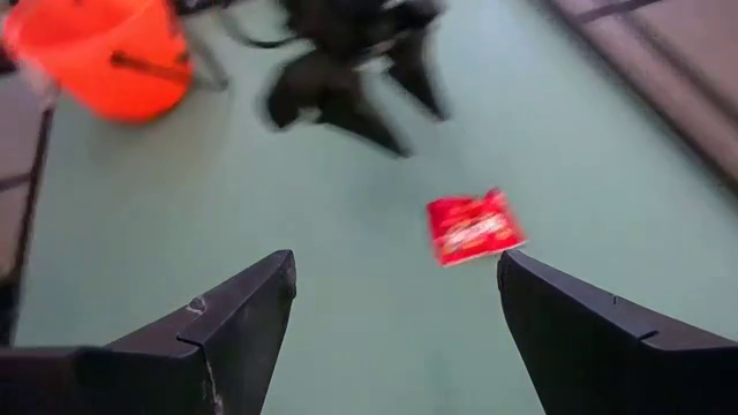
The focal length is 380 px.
the red candy located at (475, 228) fingertip range (millimetres): 285
